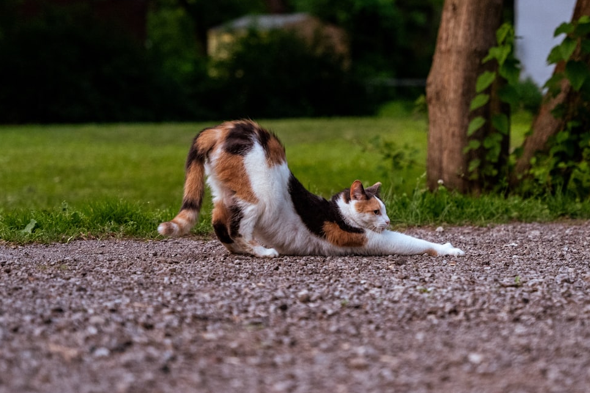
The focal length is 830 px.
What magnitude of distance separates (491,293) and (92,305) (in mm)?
1787

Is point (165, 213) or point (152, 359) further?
point (165, 213)

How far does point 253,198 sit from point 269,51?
1976cm

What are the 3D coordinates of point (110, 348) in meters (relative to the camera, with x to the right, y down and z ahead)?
(-0.66, 0.55, 2.99)

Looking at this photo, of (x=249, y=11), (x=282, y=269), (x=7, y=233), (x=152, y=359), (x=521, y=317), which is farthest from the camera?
(x=249, y=11)

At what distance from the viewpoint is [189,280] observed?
13.4ft

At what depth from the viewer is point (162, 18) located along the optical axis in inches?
1510

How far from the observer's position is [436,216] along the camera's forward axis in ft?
20.9

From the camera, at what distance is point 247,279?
409cm

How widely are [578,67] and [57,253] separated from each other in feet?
13.2

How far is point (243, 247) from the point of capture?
4.66m

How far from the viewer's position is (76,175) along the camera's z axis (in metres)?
9.90

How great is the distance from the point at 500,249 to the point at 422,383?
2570 mm

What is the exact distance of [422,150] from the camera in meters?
11.4

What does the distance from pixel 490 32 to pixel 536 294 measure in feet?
11.6

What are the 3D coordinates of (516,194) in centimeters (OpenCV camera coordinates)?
(188, -2, 697)

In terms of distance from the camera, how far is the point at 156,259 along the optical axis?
4665 mm

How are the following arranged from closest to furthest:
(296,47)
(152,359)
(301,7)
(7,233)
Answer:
(152,359)
(7,233)
(296,47)
(301,7)

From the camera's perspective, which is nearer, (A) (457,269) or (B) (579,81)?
(A) (457,269)

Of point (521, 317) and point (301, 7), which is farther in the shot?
point (301, 7)

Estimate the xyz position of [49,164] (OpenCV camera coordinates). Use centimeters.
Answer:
(-326, -43, 1102)

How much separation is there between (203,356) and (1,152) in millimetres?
10526

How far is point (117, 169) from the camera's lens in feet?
34.5
